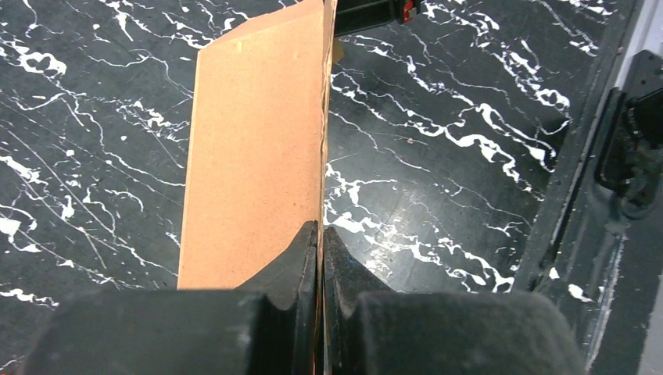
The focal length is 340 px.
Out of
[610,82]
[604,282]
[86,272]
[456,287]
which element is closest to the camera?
[86,272]

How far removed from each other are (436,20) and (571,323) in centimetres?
36.9

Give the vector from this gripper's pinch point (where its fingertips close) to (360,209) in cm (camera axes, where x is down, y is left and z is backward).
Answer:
(0.1, -3.7, -19.2)

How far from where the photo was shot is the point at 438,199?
355 mm

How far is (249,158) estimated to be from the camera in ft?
0.595

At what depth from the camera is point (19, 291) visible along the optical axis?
28.6cm

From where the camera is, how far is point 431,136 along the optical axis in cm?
36.9

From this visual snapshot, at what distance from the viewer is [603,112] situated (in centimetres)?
40.8

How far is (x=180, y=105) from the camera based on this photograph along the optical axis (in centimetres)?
33.8

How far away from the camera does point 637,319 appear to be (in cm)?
35.6

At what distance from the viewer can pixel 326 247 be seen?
0.115 meters

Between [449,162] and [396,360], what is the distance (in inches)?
14.29

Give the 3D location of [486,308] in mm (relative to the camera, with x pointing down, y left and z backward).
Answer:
(11, -16, -32)

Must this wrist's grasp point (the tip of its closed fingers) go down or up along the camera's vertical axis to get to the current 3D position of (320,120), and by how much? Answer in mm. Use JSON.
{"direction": "up", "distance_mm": 51}

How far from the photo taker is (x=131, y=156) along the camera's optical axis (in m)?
0.322

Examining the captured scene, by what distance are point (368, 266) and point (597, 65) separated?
392 mm

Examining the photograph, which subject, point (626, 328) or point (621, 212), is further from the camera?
point (621, 212)

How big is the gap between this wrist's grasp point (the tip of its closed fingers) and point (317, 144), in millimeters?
40

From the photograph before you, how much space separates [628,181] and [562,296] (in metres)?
0.160

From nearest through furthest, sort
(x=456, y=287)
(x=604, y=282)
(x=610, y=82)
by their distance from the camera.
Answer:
1. (x=456, y=287)
2. (x=604, y=282)
3. (x=610, y=82)

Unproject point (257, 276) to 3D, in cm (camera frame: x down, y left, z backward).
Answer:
(2.2, 1.8, -8.9)

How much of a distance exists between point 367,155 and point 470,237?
0.450ft

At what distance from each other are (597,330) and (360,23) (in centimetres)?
38.9

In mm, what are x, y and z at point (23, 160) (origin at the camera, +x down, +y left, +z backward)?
(-28, 279, -308)

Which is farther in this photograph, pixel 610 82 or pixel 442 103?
pixel 610 82

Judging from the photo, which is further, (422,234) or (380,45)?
(380,45)

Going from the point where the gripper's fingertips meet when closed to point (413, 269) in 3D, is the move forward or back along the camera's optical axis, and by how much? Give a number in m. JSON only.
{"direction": "forward", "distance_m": 0.187}
